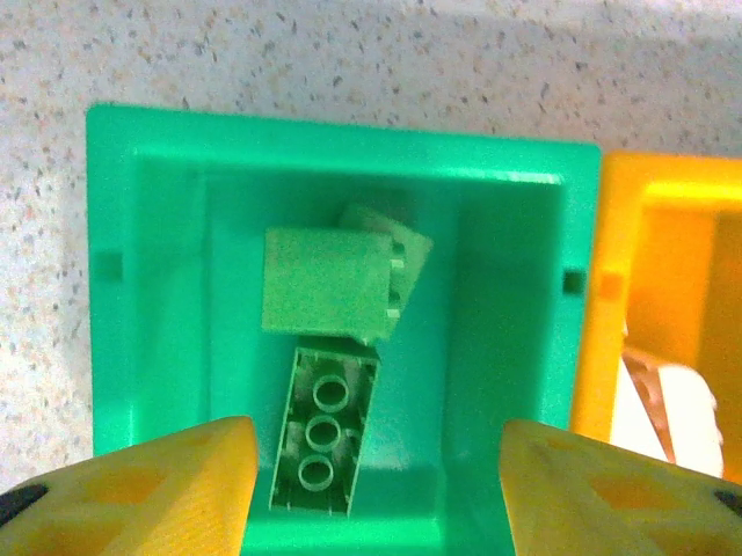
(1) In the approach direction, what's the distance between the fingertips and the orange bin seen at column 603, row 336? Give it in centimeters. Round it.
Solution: Close to 3 centimeters.
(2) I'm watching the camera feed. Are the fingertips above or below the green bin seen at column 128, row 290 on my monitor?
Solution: The fingertips appear below the green bin seen at column 128, row 290 in the photo.
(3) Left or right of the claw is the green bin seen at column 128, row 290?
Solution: Left, as far as I can tell.
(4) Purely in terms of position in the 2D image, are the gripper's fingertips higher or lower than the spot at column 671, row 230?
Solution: The gripper's fingertips are lower in the 2D image.
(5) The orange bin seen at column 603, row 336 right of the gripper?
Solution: Yes
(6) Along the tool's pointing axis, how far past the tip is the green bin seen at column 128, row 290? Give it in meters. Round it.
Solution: Roughly 0.02 meters ahead of the tips.
